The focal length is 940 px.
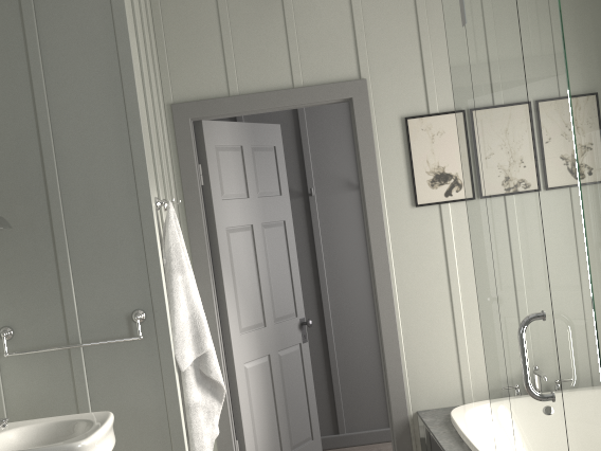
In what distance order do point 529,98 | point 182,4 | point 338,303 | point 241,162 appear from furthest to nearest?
point 338,303 → point 241,162 → point 182,4 → point 529,98

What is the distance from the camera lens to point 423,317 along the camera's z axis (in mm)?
4837

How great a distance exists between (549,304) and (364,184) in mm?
2571

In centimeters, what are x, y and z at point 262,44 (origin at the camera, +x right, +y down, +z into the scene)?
(-19, -92, 482)

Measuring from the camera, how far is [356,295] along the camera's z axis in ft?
20.2

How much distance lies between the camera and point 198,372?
3.98 meters

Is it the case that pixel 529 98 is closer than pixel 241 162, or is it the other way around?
pixel 529 98

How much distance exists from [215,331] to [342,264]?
1.55m

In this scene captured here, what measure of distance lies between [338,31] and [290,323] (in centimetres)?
168

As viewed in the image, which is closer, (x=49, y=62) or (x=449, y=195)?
(x=49, y=62)

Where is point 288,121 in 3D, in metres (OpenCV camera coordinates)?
(-0.08, -0.68, 6.13)

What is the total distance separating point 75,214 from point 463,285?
6.83ft

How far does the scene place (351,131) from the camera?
6141 mm

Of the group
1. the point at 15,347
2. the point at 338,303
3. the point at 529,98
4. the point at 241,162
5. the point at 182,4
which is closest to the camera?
the point at 529,98

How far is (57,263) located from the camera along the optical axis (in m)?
3.78

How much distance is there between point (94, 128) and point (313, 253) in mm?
2590

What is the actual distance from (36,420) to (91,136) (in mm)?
1148

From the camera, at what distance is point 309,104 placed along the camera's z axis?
4.84 m

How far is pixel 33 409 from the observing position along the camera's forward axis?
12.4ft

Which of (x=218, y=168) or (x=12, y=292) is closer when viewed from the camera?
(x=12, y=292)

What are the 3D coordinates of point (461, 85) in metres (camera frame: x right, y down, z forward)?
(0.51, -0.44, 3.00)

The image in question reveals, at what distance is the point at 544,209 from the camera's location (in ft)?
7.33

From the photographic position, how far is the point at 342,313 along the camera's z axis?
6.14 metres
